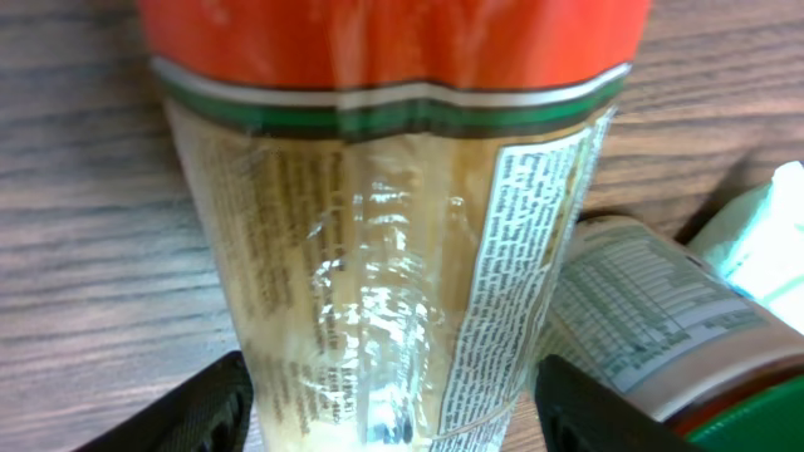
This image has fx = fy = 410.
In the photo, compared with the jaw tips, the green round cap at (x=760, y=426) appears lower.
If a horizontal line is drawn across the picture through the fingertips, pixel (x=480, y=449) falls below it.
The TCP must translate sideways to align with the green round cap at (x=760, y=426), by 70 mm right.
